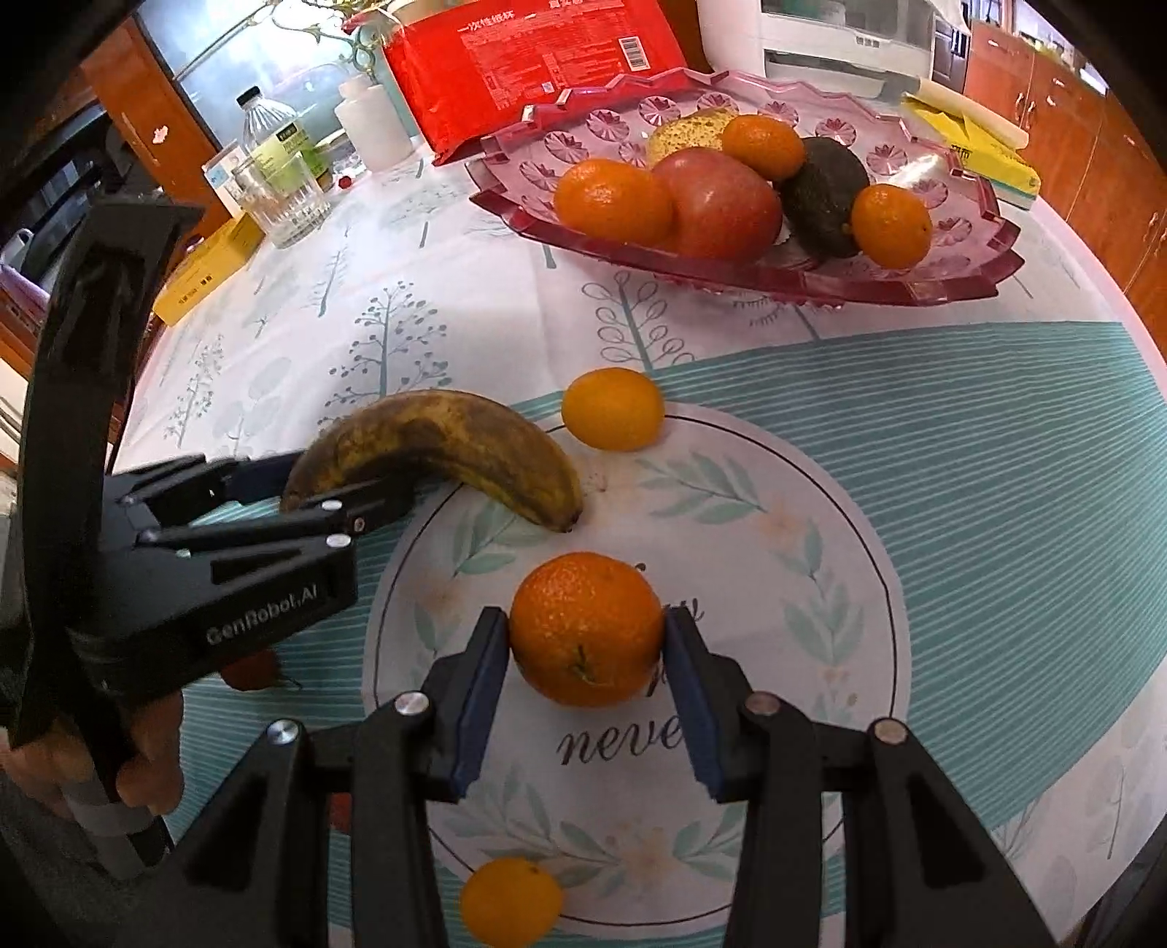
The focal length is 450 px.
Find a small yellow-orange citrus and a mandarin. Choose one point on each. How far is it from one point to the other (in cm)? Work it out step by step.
Small yellow-orange citrus: pixel (613, 408), depth ~ 14.7 cm
Mandarin: pixel (587, 626), depth ~ 9.9 cm
Difference in the image plane ~ 6.1 cm
Depth difference = 14.7 - 9.9 = 4.8 cm
Distance = sqrt(difference in the image plane**2 + depth difference**2) = sqrt(6.1**2 + 4.8**2) = 7.8 cm
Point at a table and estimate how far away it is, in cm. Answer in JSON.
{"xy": [453, 291], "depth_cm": 22.9}
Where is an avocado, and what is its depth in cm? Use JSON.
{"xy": [824, 194], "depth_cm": 15.2}
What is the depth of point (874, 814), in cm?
4.8
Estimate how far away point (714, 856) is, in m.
0.108
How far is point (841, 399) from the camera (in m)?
0.160
